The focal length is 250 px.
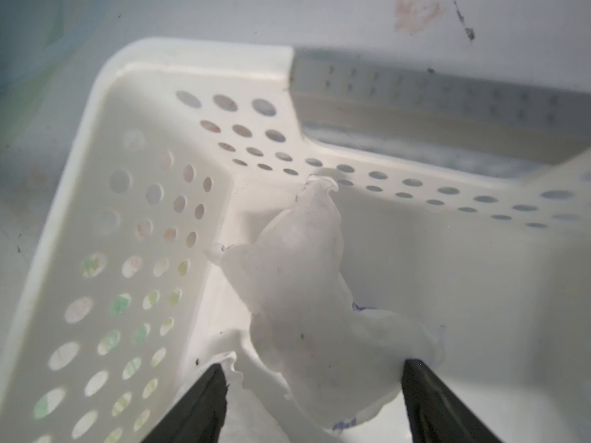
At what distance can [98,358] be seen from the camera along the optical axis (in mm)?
104

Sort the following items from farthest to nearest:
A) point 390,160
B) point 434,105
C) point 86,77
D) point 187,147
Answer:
point 86,77
point 187,147
point 390,160
point 434,105

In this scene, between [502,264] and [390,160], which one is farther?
[502,264]

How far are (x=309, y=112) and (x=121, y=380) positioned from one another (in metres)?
0.136

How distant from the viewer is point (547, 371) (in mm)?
116

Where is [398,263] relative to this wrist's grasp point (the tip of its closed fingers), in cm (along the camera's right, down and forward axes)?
(5.2, -3.2, 4.4)

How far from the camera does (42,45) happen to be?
217 millimetres

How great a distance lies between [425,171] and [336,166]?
3.8cm

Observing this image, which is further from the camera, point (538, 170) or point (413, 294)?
point (413, 294)

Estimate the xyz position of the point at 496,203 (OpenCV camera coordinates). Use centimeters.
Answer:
(9.1, -0.7, 10.8)

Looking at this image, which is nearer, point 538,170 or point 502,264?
point 538,170

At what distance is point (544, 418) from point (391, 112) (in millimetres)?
159

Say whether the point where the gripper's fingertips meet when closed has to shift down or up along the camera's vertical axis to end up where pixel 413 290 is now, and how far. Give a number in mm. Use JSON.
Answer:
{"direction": "up", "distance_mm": 18}

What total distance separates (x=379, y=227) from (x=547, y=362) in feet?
0.343

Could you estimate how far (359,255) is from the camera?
142 millimetres

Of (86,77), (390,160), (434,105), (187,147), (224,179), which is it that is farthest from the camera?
(86,77)

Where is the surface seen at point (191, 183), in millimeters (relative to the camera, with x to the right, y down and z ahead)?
(-54, -18, 133)

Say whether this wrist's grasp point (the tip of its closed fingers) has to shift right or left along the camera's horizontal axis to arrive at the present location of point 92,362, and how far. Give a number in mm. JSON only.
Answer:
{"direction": "left", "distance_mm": 87}

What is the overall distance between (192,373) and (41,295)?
9.4 cm

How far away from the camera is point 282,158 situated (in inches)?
4.87

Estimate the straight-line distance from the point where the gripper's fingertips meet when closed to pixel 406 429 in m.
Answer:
0.078

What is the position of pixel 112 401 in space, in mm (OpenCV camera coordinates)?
(-81, 75, 113)

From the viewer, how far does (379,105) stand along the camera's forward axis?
76mm

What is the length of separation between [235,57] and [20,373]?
11.5cm

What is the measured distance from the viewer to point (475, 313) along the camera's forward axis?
4.96 inches

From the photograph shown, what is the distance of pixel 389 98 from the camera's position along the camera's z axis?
0.075 m

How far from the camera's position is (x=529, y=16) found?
14.6cm
